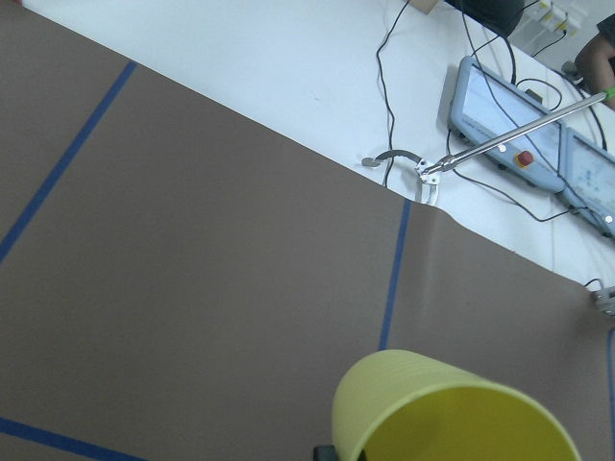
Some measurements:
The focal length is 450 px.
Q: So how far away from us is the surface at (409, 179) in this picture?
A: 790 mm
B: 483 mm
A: A
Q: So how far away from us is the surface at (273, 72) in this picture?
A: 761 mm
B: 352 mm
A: A
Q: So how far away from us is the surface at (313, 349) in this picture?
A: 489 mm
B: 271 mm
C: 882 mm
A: A
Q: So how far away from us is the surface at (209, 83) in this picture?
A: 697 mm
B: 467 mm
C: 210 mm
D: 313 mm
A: A
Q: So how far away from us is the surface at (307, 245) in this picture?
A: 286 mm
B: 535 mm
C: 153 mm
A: B
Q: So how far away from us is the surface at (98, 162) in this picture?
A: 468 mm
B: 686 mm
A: A
